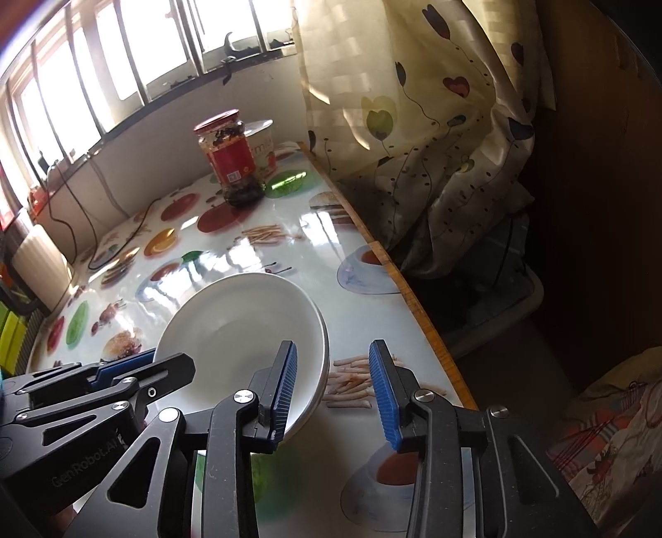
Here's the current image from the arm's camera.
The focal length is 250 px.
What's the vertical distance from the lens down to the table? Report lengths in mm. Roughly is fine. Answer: 164 mm
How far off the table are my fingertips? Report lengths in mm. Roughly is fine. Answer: 44 mm
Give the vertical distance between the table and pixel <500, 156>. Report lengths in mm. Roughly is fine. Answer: 19 mm
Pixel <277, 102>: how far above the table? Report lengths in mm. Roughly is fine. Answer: 97 mm
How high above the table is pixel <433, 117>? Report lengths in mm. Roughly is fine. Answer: 55 mm
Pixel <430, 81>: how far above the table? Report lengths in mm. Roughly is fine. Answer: 113 mm
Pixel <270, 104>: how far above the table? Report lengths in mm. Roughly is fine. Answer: 96 mm
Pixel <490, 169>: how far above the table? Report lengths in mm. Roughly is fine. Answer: 0 mm
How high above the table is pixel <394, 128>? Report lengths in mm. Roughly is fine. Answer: 48 mm
